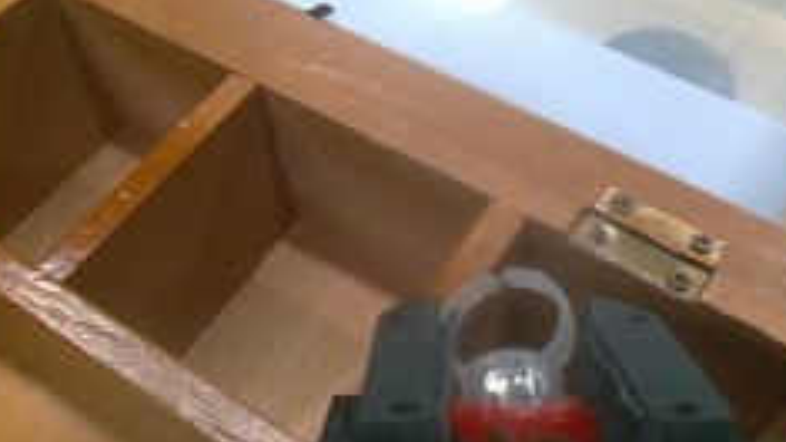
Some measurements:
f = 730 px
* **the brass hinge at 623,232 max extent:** 1.0 inches
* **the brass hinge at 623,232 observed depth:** 5.2 inches
